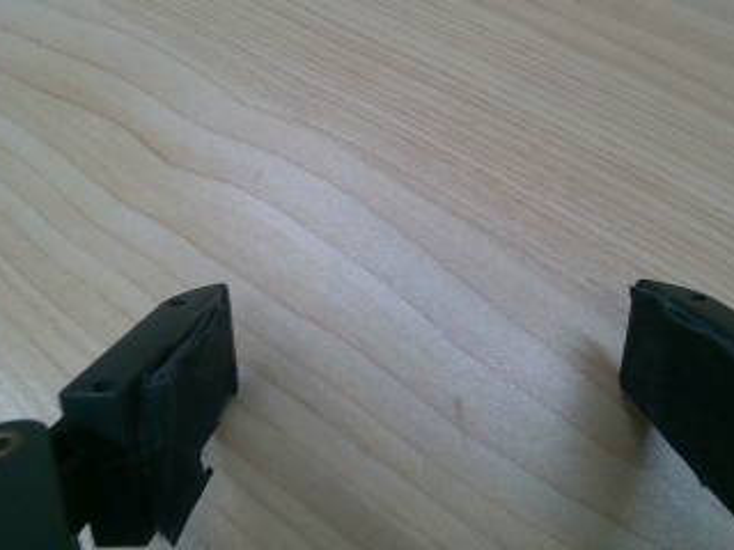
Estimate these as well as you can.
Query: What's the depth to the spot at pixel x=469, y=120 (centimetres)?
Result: 13.5 cm.
